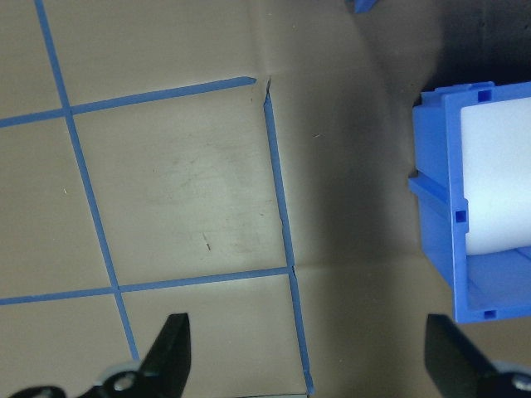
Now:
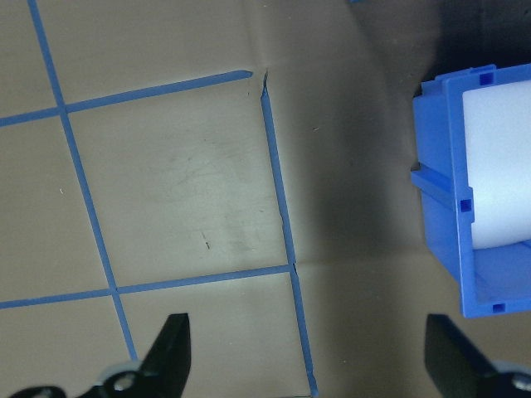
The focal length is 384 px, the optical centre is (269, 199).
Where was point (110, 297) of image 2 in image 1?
[112, 295]
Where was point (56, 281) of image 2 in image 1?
[58, 279]
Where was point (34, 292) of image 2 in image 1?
[37, 289]
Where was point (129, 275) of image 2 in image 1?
[131, 274]
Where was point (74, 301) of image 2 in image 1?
[76, 298]
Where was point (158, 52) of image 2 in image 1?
[164, 57]
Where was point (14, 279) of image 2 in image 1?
[17, 276]
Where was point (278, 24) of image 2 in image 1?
[282, 32]
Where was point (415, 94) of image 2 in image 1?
[415, 104]
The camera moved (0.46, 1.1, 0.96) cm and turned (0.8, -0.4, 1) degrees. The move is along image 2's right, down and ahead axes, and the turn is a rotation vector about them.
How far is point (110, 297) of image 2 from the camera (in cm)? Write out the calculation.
In image 1: (112, 295)
Lens distortion: small
Corrected for the turn = (112, 295) rotated by (-0.8, 0.4, -1) degrees = (116, 303)
Disparity in x = 116 - 110 = 6 px, too small to triangulate
Estimated depth ≈ 51.1 cm
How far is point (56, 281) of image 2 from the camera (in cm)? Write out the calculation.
In image 1: (58, 279)
Lens distortion: small
Corrected for the turn = (58, 279) rotated by (-0.8, 0.4, -1) degrees = (62, 288)
Disparity in y = 288 - 281 = 7 px, too small to triangulate
Estimated depth ≈ 51.2 cm
